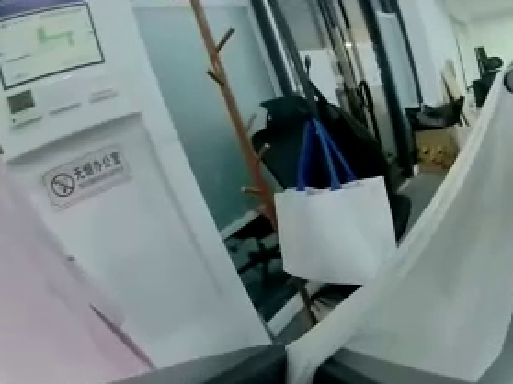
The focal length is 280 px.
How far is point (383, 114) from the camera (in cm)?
274.6
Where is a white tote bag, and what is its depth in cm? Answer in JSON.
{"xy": [337, 236], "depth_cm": 72.3}
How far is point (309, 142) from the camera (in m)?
0.762
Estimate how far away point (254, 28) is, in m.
1.536
